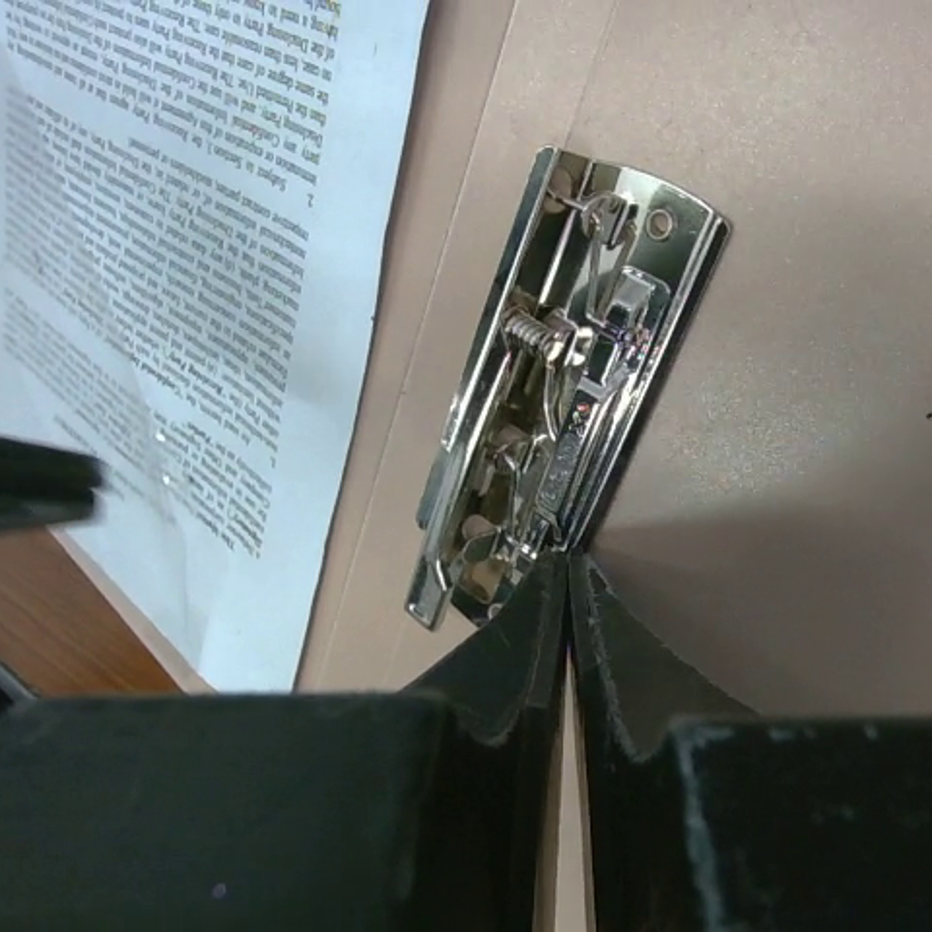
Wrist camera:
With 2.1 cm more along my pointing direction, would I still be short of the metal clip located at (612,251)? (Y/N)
Y.
